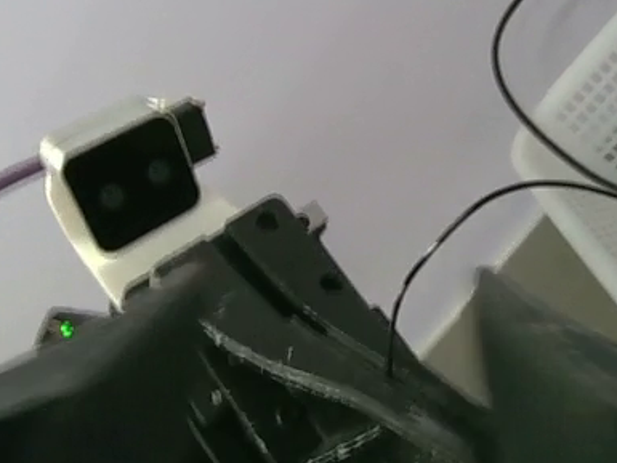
When the point at [287, 404] and the point at [379, 20] are compared by distance to the camera, the closer is the point at [287, 404].
When the point at [334, 167] and the point at [526, 316] are compared by distance to the camera, the closer is the point at [526, 316].
When the point at [383, 293] and the point at [151, 95] are compared by distance to the camera, the closer is the point at [151, 95].
From the lens, the point at [132, 79] is about 56.9 cm away.
In the real scene, the point at [383, 293] and the point at [132, 79] are separated by 34.9 cm, point to point.
